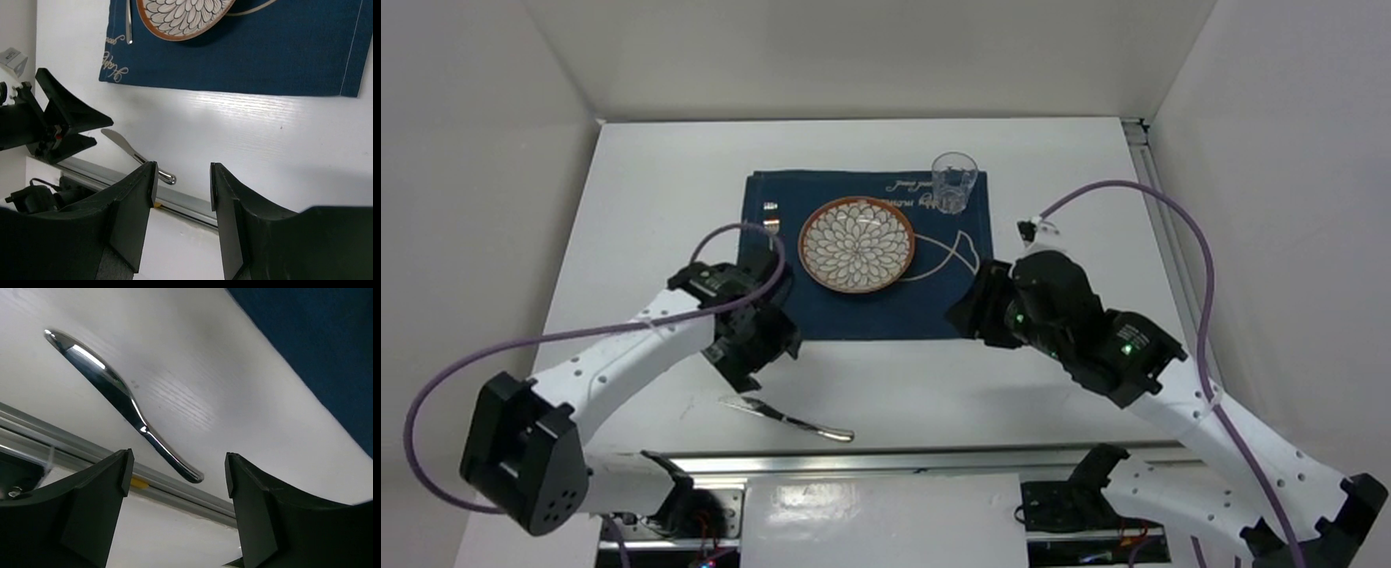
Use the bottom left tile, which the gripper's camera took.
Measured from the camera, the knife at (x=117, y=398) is 8 in away.
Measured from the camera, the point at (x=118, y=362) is 7 in away.
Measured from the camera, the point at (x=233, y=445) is 10 in away.
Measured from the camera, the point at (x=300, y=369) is 8 in away.
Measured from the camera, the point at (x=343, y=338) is 8 in away.
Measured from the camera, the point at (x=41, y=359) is 7 in away.
